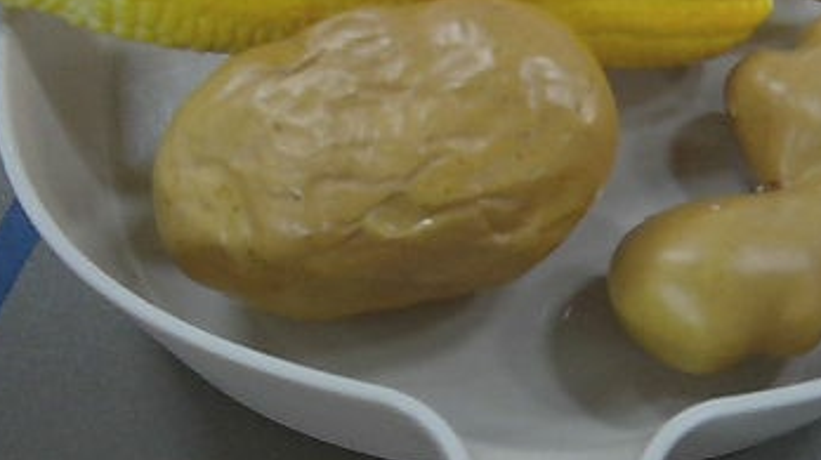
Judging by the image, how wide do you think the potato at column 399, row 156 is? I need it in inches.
approx. 2.2 in
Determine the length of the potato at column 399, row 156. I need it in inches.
approx. 3.4 in
